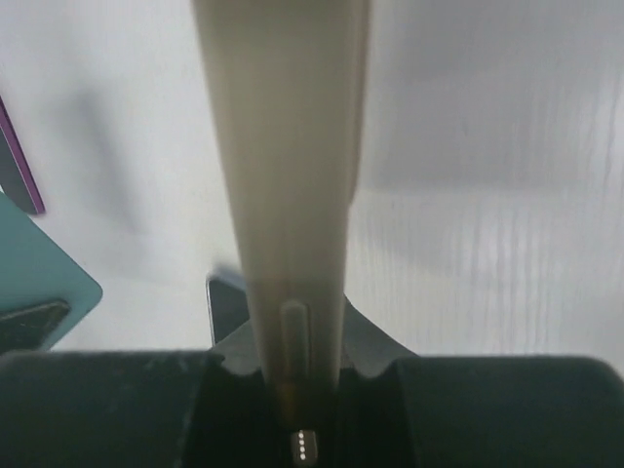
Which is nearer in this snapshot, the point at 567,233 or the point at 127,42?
the point at 567,233

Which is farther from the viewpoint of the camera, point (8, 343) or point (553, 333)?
point (8, 343)

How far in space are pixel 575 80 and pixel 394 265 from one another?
0.386 ft

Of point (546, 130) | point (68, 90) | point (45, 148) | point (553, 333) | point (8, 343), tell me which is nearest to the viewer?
point (546, 130)

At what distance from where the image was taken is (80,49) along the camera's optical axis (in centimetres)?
28.5

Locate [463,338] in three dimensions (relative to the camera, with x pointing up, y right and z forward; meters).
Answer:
(-0.056, 0.084, 0.212)

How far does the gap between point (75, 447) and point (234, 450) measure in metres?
0.03

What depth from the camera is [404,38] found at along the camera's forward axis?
0.17 metres

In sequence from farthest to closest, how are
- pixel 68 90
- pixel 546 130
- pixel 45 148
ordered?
pixel 45 148 > pixel 68 90 > pixel 546 130

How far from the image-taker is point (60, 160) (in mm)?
361

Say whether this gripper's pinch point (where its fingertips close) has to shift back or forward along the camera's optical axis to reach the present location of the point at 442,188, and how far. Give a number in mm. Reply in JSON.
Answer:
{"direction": "forward", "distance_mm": 36}

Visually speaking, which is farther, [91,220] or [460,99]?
[91,220]

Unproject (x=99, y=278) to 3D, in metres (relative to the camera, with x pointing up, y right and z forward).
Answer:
(-0.043, -0.233, 0.413)

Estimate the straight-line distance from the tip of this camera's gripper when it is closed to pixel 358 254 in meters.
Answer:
0.08

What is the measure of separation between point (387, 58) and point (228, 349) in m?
0.15

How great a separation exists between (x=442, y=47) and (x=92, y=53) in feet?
0.84

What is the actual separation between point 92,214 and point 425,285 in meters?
0.32

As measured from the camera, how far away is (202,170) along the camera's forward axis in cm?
26.6

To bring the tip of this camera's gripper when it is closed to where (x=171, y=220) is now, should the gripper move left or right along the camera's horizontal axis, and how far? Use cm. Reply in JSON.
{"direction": "left", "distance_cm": 11.3}

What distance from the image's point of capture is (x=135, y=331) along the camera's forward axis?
419 mm

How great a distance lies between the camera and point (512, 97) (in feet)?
0.51

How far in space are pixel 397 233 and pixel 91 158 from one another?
280 millimetres

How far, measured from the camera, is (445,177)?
183 millimetres

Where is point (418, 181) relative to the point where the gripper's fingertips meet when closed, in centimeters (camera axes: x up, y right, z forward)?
(4.6, 5.4, 4.1)

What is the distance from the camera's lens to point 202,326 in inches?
13.48

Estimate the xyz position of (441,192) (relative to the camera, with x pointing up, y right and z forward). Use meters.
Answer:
(0.023, 0.063, 0.187)

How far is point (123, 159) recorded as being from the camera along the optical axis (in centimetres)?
30.8
